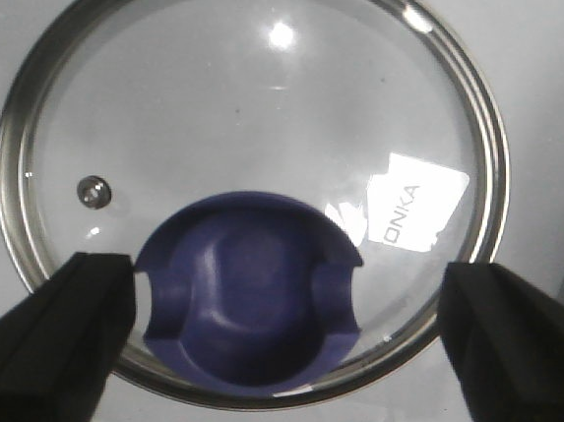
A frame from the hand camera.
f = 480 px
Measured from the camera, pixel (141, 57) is 158mm away.
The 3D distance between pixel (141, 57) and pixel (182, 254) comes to 72mm.
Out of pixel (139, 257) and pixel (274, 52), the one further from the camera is pixel (274, 52).
